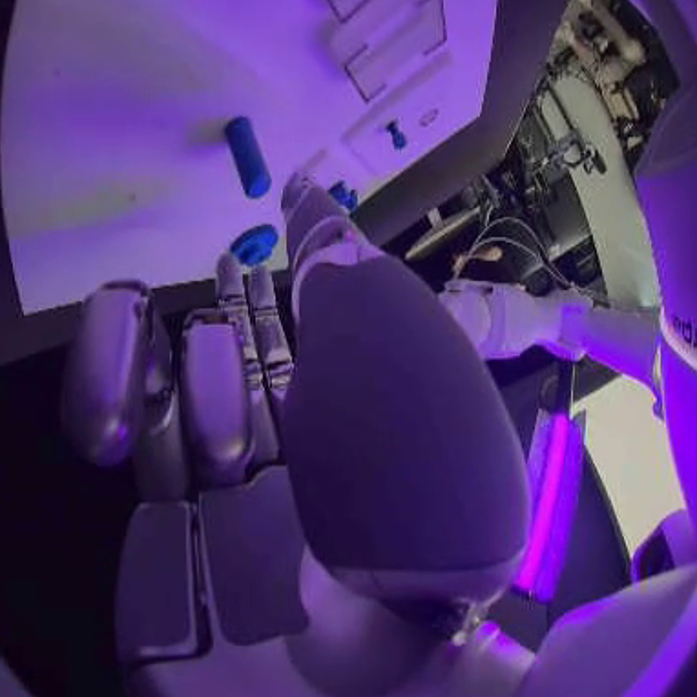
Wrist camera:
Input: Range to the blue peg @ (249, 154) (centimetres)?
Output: ~10.6 centimetres
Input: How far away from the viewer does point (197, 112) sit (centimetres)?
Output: ~8.8 centimetres
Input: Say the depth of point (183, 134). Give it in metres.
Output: ~0.093 metres
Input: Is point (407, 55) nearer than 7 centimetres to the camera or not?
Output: nope
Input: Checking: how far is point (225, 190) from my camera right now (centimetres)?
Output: ~15.9 centimetres
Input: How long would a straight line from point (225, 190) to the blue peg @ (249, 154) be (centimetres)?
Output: ~7.0 centimetres
